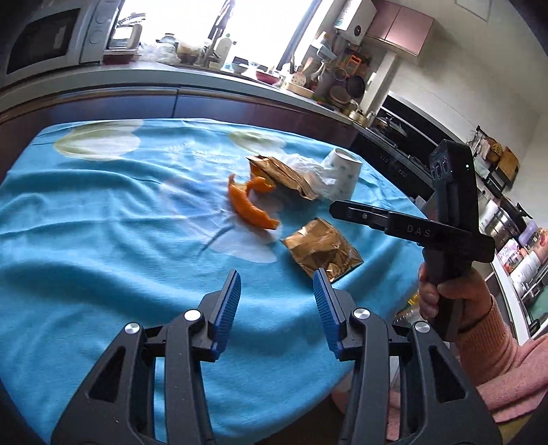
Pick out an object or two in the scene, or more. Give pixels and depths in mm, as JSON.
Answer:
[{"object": "paper cup", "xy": [344, 175], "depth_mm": 322}, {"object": "stove", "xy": [394, 134], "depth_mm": 1393}, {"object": "gold wrapper", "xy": [322, 248], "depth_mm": 215}, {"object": "blue cloth", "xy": [103, 223], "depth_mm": 141}]

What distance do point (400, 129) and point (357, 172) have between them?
59.16 inches

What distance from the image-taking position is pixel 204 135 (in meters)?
0.340

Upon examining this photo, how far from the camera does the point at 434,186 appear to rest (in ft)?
0.633

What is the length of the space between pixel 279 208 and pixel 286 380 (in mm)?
199

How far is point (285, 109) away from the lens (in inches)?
35.20

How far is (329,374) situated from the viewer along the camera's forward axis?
0.128 metres

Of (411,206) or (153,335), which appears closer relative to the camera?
(153,335)

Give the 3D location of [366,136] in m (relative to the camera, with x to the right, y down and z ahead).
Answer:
(0.696, -0.654, 1.438)

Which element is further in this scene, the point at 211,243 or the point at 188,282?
the point at 211,243

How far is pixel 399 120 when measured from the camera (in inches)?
59.96

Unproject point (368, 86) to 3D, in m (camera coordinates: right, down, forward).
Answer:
(0.928, -1.354, 1.659)

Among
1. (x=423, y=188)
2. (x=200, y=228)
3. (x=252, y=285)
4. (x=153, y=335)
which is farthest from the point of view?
(x=423, y=188)

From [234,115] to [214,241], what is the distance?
68.4 centimetres

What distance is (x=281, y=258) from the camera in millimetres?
205

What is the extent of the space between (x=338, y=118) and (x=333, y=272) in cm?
136.3

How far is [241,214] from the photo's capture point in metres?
0.226

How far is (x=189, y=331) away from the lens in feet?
0.219
